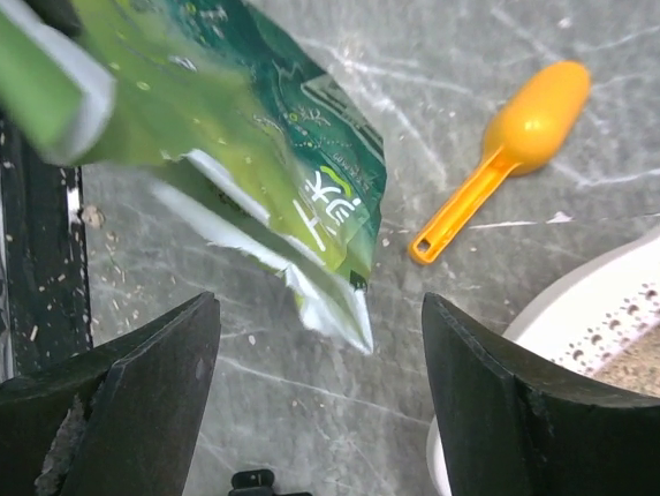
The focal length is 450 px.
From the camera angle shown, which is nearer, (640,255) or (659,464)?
(659,464)

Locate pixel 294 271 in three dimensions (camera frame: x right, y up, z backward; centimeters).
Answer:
(-1.4, -0.9, -17.9)

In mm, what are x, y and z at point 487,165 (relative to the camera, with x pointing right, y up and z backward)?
(135, 71, -387)

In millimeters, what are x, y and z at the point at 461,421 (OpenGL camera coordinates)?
(30, -40, -103)

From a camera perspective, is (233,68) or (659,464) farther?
(233,68)

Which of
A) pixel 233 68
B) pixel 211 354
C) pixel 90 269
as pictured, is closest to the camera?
pixel 211 354

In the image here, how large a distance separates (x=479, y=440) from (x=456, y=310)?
4.3cm

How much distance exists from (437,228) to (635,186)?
0.197 meters

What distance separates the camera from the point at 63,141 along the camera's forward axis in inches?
4.02

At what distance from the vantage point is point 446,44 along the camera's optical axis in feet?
1.311

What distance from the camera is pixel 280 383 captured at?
1.282 ft

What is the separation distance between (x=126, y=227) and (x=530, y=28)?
1.304 ft

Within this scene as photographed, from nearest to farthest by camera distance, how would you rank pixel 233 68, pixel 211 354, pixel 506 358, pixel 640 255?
1. pixel 506 358
2. pixel 211 354
3. pixel 233 68
4. pixel 640 255

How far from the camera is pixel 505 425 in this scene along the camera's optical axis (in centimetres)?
7.6

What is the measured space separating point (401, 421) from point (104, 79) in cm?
36.6

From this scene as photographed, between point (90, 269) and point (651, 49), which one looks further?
point (651, 49)

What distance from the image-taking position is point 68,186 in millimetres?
380

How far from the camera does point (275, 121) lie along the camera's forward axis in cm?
23.4

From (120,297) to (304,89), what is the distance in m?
0.240

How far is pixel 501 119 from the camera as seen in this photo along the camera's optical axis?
14.97 inches

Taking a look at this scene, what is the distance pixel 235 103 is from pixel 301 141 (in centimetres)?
4.1

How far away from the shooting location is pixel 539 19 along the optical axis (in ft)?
1.327

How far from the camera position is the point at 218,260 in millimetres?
388
